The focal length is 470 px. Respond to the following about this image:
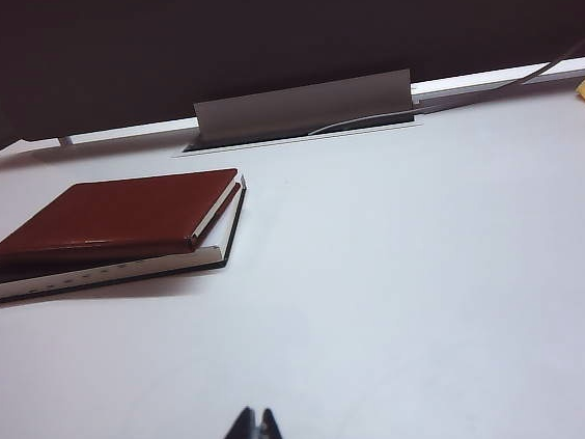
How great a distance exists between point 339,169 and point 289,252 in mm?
184

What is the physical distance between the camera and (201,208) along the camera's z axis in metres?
0.46

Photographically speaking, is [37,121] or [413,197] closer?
[413,197]

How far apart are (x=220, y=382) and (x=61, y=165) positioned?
681 mm

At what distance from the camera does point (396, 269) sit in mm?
383

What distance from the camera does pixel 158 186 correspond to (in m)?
0.53

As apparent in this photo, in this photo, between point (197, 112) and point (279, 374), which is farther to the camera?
point (197, 112)

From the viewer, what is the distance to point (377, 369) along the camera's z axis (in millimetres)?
295

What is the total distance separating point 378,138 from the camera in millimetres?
654

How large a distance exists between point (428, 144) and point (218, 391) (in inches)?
16.59

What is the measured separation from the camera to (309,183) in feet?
1.87

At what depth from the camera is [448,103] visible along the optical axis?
71.9cm

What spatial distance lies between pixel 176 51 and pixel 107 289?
510mm

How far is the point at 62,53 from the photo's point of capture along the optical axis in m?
0.86

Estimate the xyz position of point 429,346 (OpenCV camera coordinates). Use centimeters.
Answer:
(8.9, 8.2, 30.4)

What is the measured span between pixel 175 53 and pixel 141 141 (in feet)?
0.58

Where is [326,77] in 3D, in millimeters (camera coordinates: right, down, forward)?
(56, -238, 793)

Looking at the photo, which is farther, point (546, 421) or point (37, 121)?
point (37, 121)

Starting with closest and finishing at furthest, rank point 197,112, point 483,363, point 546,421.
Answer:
point 546,421
point 483,363
point 197,112

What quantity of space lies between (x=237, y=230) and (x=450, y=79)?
48.4cm

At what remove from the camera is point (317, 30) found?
2.481ft

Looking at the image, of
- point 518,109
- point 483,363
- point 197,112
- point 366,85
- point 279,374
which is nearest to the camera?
point 483,363

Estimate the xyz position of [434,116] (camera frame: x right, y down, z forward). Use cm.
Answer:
(20.6, -14.9, 68.6)
